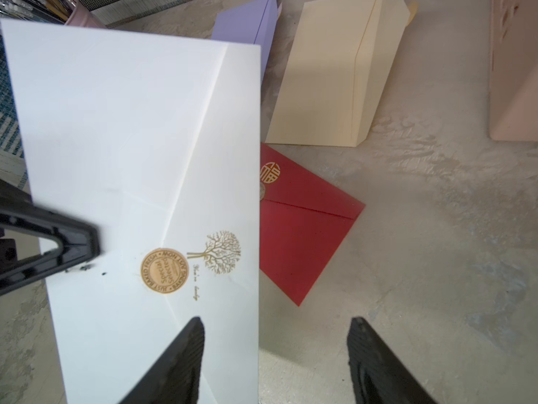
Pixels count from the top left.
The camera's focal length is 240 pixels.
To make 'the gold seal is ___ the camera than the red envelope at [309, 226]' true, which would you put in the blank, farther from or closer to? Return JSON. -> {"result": "closer to"}
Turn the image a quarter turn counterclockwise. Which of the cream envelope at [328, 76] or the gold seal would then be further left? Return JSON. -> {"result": "the cream envelope"}
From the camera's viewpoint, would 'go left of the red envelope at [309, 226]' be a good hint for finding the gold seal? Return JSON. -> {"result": "yes"}
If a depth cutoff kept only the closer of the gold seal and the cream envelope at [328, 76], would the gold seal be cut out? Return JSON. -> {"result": "no"}
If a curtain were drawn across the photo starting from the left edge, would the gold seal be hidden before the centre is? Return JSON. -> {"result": "yes"}
